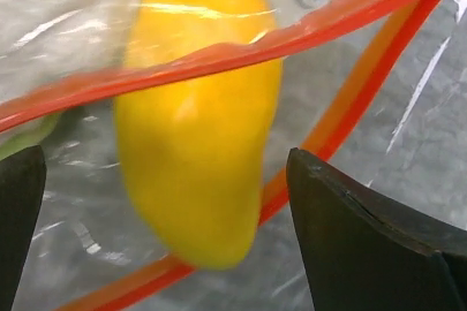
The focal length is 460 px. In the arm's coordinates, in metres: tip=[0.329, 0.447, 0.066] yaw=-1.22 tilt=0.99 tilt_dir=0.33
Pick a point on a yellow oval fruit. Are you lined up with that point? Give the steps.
Yellow oval fruit: at (191, 137)
Spot straight below the gripper: (163, 159)
Error right in the picture ~ 0.009 m
Error up in the picture ~ 0.007 m
Picture right, in the arm's axes = (cos(yaw), sin(yaw)) = (cos(-1.22), sin(-1.22)) = (0.344, -0.939)
Picture up, in the arm's axes = (-sin(yaw), cos(yaw)) = (0.939, 0.344)
Move = error right * picture right + error up * picture up = 0.009 * (0.344, -0.939) + 0.007 * (0.939, 0.344) = (0.010, -0.006) m
Target = tip + move = (0.329, 0.447) + (0.010, -0.006) = (0.339, 0.441) m
Length of the move = sqrt(0.010**2 + (-0.006)**2) = 0.012 m
Lined up (within 0.02 m)? 0.012 < 0.02, so yes
